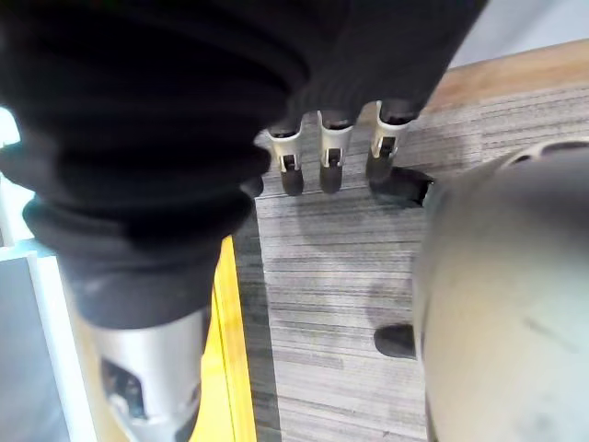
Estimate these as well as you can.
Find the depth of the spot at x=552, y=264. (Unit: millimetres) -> 86
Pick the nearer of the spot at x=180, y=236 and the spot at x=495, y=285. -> spot at x=180, y=236
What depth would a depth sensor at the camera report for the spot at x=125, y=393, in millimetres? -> 77
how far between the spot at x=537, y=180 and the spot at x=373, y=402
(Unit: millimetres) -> 614
